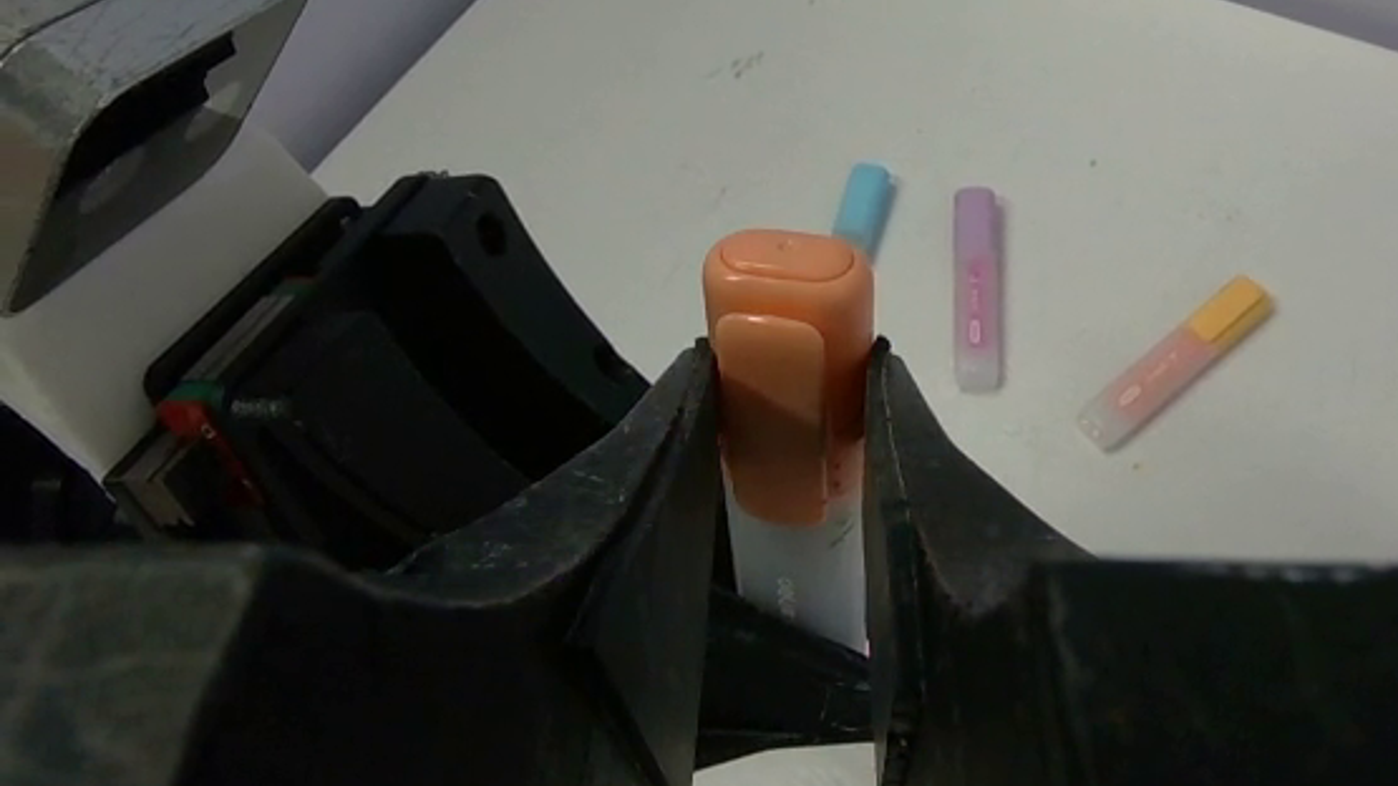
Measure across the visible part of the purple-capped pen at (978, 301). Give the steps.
Real span ≈ 11.8 cm
Edges: (978, 187), (978, 391)
Span in pixels = 391 − 187 = 204 px
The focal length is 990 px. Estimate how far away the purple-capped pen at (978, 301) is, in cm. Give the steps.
Depth = focal length × real span / span in pixels = 990 × 11.8 / 204 = 57.3 cm
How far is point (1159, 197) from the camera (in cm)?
55.7
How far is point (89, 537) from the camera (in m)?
0.166
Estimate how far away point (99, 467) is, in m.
0.131
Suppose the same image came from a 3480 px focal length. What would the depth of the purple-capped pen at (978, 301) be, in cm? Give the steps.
Depth = focal length × real span / span in pixels = 3480 × 11.8 / 204 = 201.3 cm
